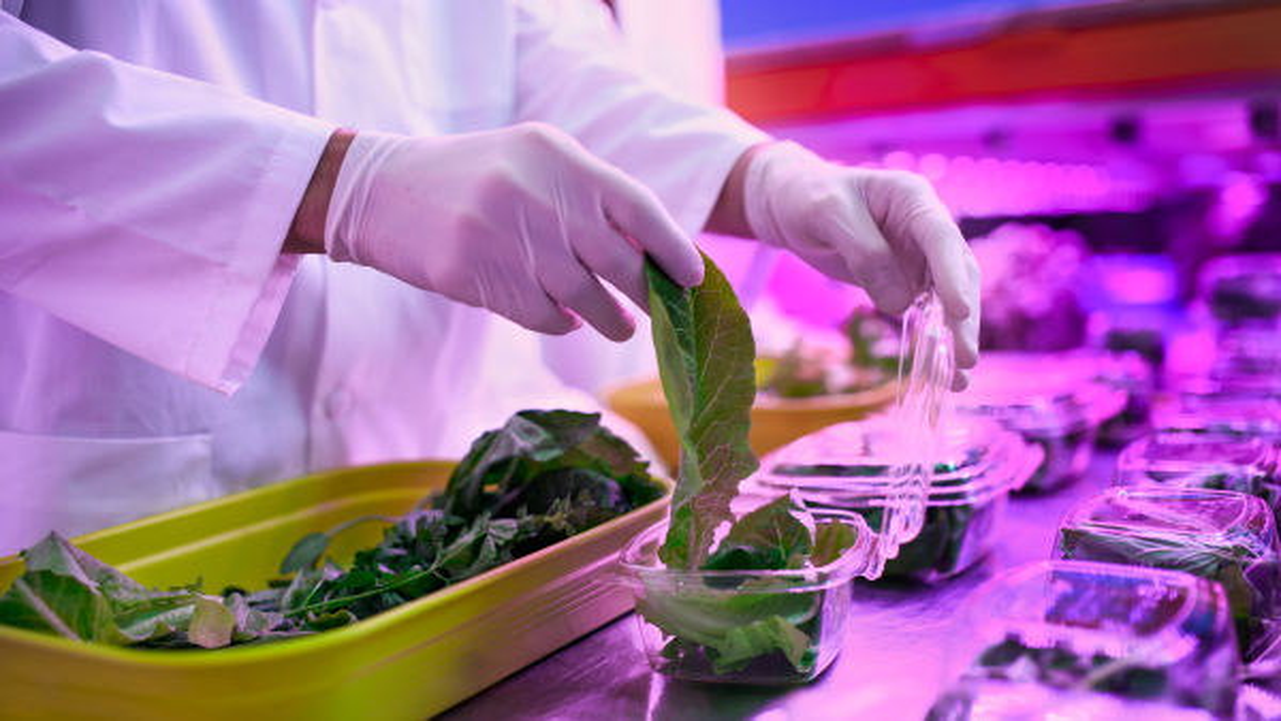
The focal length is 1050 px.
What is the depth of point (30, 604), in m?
0.403
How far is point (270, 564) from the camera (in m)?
0.623
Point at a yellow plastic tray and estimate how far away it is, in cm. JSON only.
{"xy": [763, 412], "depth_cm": 81.1}
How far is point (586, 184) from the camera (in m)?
0.483
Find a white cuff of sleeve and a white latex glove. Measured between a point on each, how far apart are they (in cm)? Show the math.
White cuff of sleeve: pixel (257, 265), depth ≈ 50.3 cm
White latex glove: pixel (504, 227), depth ≈ 48.3 cm
Gap across the image ≈ 12.2 cm
Depth gap = 50.3 - 48.3 = 2.0 cm
Total distance = sqrt(gap across the image^2 + depth gap^2) = sqrt(12.2^2 + 2.0^2) = 12.4 cm
